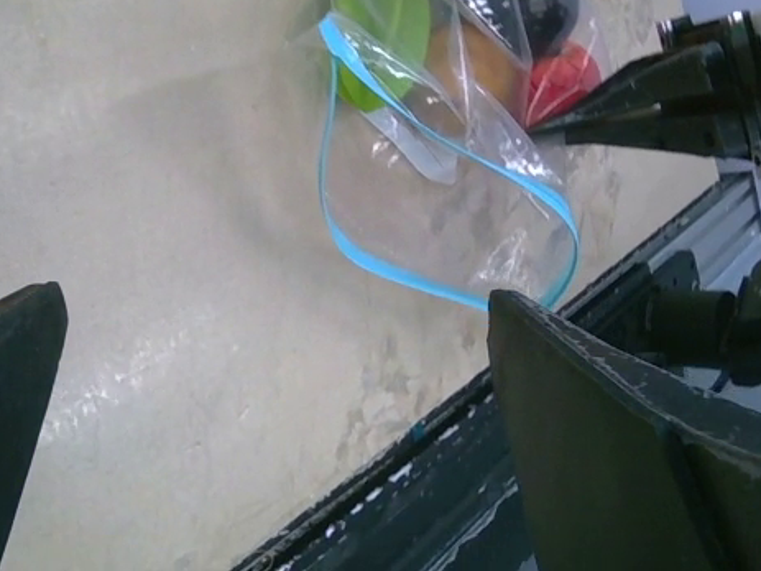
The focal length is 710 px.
Vertically in the frame, which direction is the bag @ <456, 35> from the blue zip strip @ <378, 265>: down or up?
=> Up
Relative to the gripper, is the blue zip strip @ <378, 265> on the right? (Y/N)
=> Y
gripper goes 10 cm forward, fingertips past the blue zip strip @ <378, 265>? (Y/N)
=> N
In what sideways direction, relative to this photo, does the bag @ <456, 35> have to be moved to line up with the gripper?
=> Left
Does a forward move of 10 cm leave the gripper's fingertips short of the bag @ <456, 35>? (Y/N)
=> Y
